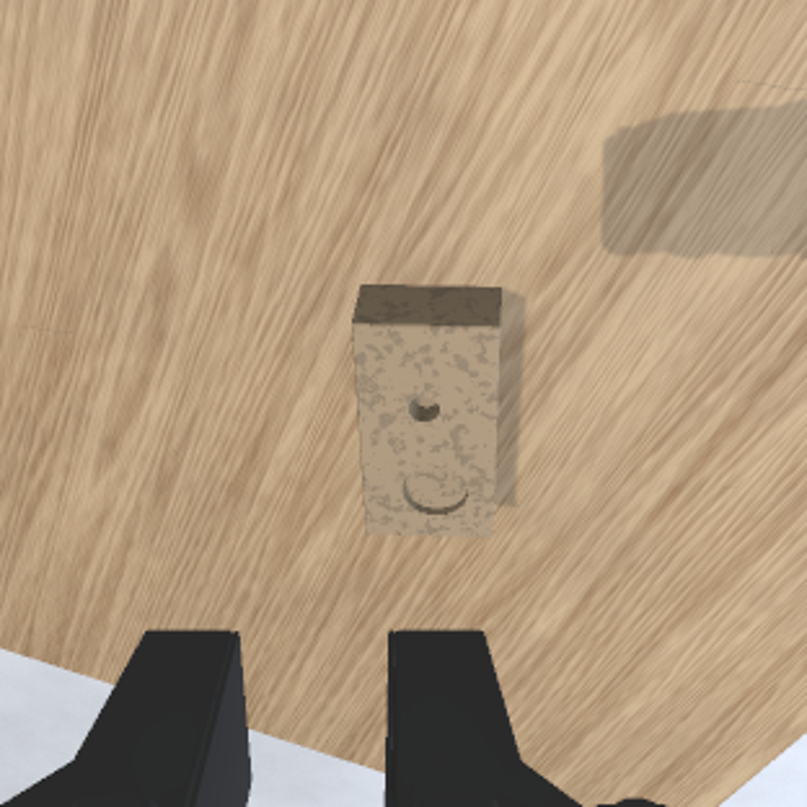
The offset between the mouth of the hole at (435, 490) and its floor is 3 millimetres.
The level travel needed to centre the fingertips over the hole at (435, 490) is 106 millimetres.
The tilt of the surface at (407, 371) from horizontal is 0°.
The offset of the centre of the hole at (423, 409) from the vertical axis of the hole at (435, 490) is 30 millimetres.
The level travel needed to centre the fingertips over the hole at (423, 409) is 76 millimetres.
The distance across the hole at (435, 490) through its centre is 20 millimetres.
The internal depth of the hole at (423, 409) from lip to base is 7 millimetres.
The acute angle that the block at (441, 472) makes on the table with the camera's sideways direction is 88°.
